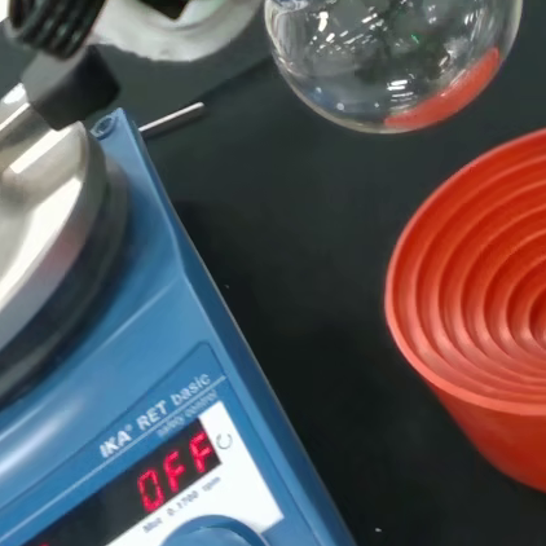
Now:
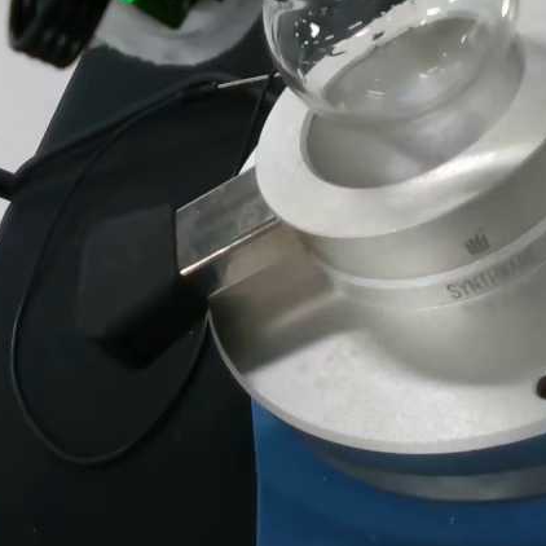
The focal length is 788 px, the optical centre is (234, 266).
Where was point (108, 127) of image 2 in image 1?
out of view
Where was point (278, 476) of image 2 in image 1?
out of view
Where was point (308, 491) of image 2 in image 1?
out of view
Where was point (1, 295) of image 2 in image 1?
out of view
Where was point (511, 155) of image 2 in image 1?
out of view
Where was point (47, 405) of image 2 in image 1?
out of view
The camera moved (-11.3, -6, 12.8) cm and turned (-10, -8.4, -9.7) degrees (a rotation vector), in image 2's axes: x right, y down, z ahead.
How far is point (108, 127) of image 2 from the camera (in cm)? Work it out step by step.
Match in image 1: out of view, so can't triangulate
Depth ≈ 51.6 cm
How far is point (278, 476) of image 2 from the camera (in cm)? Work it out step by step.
Match in image 1: out of view, so can't triangulate
Depth ≈ 21.4 cm
